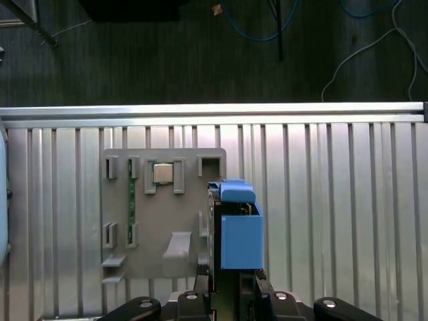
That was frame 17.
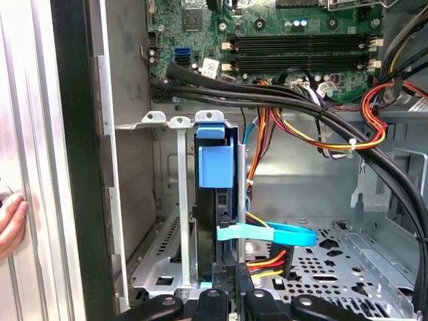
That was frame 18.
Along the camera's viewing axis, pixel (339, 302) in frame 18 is 20 cm out.
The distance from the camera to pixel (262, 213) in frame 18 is 33 cm.
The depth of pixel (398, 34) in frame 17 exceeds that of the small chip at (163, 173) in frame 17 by 89 cm.
